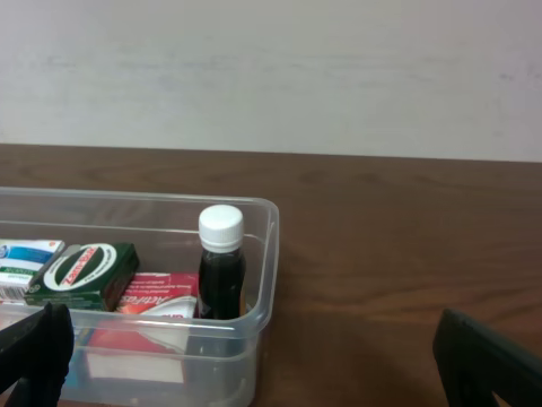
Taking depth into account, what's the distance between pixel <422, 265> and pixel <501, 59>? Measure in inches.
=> Approx. 13.2 in
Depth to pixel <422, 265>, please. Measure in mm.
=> Approx. 380 mm
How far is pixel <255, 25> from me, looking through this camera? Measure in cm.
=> Approx. 50.7 cm
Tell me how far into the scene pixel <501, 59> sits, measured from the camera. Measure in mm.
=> Approx. 513 mm
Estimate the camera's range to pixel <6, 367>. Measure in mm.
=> Approx. 68 mm
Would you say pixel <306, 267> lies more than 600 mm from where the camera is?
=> No
